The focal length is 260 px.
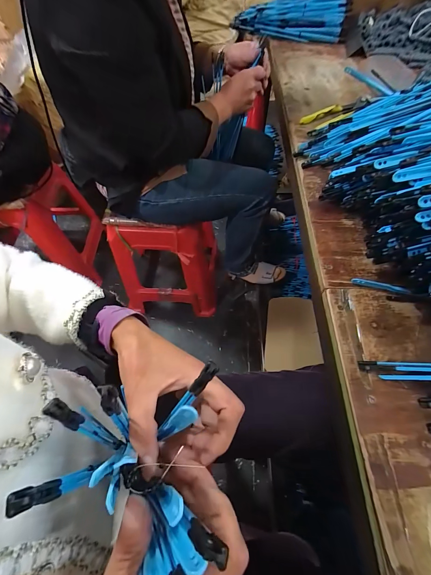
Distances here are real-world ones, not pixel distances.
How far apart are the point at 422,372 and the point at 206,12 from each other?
249.1 cm

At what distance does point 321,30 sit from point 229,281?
92.8 cm

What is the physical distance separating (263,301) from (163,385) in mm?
967

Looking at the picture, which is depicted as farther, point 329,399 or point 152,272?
point 152,272

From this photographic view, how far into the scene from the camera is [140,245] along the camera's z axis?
824 mm

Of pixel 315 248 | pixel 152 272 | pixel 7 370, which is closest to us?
pixel 7 370

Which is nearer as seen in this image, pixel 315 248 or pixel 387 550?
pixel 387 550

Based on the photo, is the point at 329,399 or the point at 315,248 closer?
the point at 329,399

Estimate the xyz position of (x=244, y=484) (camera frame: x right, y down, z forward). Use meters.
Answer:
(0.096, 0.652, 0.867)

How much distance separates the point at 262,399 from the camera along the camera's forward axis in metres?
0.343

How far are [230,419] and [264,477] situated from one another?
0.860 m

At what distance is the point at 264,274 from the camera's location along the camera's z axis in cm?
101.6

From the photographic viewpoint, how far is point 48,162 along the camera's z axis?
0.857 meters

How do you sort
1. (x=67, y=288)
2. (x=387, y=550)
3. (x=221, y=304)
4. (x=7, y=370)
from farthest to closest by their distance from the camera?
(x=221, y=304) > (x=67, y=288) > (x=387, y=550) > (x=7, y=370)

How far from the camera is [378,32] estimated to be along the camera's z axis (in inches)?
28.84

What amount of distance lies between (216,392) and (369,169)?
332 mm

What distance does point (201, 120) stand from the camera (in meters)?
0.533

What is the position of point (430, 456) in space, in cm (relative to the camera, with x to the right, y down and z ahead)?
(20.0, 15.7, 24.4)

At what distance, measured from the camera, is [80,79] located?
410 mm

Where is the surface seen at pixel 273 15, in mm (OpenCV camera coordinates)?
(166, -772, 744)

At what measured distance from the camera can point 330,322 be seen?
1.038 ft

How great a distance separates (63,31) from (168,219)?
40.7cm

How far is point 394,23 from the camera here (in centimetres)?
76.8
